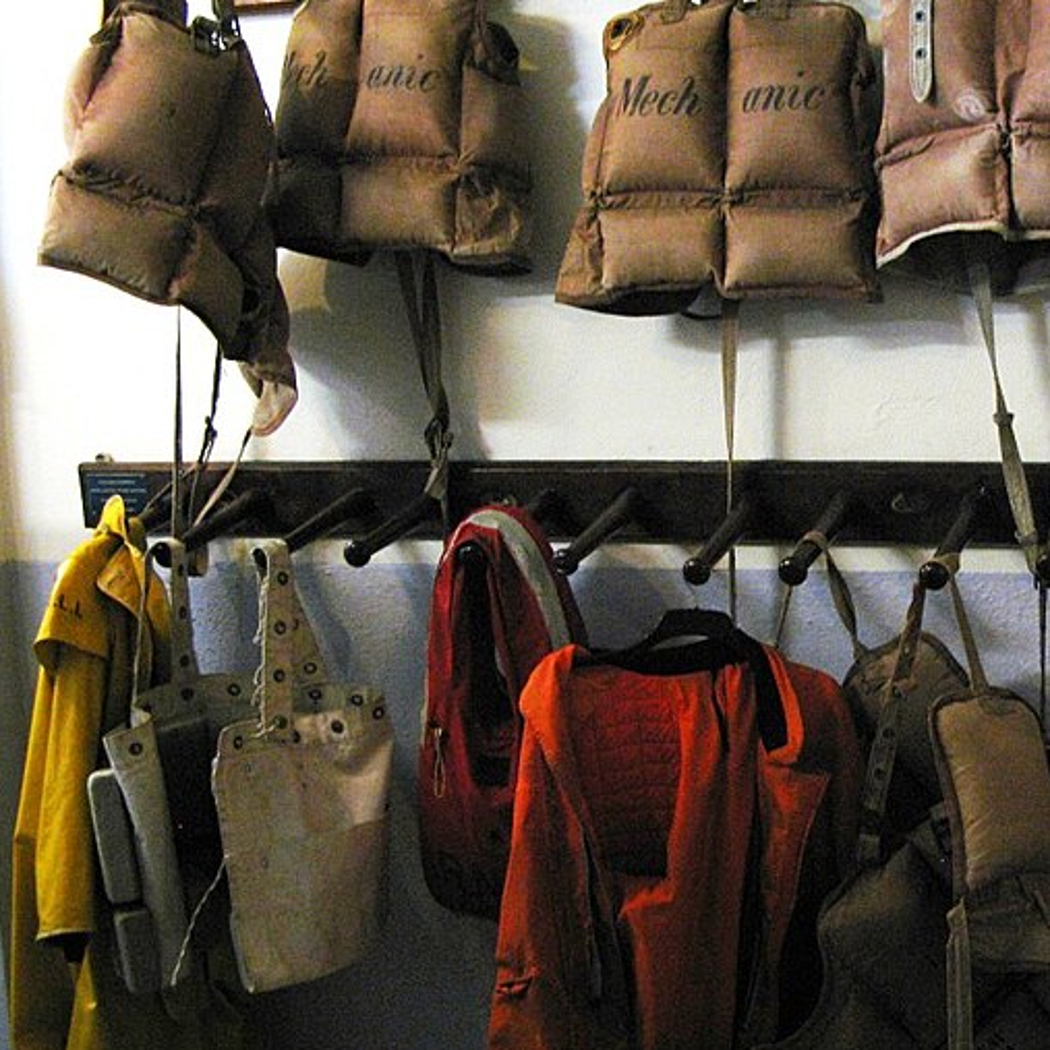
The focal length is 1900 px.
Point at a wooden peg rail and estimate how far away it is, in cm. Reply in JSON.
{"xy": [866, 504], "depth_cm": 247.7}
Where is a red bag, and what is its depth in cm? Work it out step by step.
Position in the image: (481, 696)
Endpoints: (452, 908), (510, 506)
Span in the image = √((510 - 452)² + (908 - 506)²) = 406 px
Actual span ≈ 52.0 cm
Depth = focal length · actual span / span in the image = 1900 · 52.0 / 406 = 243.3 cm
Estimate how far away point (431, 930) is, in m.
2.722
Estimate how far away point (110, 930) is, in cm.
247.2
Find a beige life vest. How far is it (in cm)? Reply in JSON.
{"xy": [177, 172], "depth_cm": 231.8}
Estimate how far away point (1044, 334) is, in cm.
242.3
